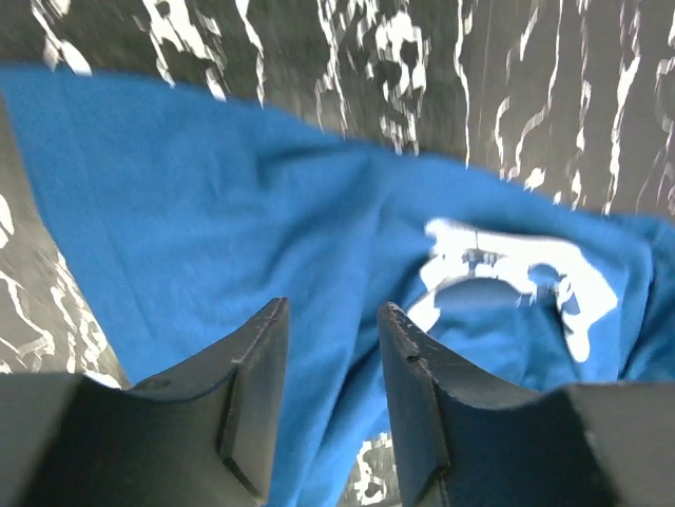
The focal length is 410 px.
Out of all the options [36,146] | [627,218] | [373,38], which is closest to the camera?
[36,146]

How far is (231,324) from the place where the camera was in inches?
10.98

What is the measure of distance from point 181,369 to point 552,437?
6.9 centimetres

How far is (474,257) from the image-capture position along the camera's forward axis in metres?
0.284

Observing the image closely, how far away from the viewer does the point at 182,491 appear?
0.199 ft

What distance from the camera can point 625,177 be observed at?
34.1 cm

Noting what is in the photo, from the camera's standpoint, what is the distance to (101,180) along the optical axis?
228 mm

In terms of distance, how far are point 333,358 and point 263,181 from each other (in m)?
0.130

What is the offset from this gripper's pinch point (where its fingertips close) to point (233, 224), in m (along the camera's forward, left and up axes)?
(0.108, 0.064, 0.040)

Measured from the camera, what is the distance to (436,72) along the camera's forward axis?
0.266 m

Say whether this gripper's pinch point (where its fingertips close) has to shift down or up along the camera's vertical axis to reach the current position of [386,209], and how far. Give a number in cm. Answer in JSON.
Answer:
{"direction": "up", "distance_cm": 5.1}

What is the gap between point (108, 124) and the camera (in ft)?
0.725

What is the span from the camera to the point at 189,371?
80mm

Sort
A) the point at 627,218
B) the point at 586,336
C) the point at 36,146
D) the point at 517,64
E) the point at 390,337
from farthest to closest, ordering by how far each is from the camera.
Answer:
the point at 627,218 → the point at 586,336 → the point at 517,64 → the point at 36,146 → the point at 390,337

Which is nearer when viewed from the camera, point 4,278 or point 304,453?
point 4,278

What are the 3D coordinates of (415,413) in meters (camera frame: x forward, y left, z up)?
(0.084, -0.016, -0.032)

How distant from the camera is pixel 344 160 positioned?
0.255 m

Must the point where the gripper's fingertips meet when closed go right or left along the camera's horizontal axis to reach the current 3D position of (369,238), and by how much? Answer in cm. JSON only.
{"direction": "right", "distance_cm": 2.1}

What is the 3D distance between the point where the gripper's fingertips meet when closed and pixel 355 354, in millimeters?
161

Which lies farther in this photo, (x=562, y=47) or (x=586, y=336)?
(x=586, y=336)

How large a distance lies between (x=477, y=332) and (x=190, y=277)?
0.228 meters

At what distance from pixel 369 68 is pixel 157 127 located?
13.0 cm

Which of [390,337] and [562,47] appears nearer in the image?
[390,337]

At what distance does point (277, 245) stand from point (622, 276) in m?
0.270

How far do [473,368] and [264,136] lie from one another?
0.654 feet

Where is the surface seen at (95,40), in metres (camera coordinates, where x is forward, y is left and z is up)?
(0.209, 0.125, 0.111)

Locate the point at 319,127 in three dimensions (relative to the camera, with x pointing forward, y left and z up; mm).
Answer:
(255, 12, 81)
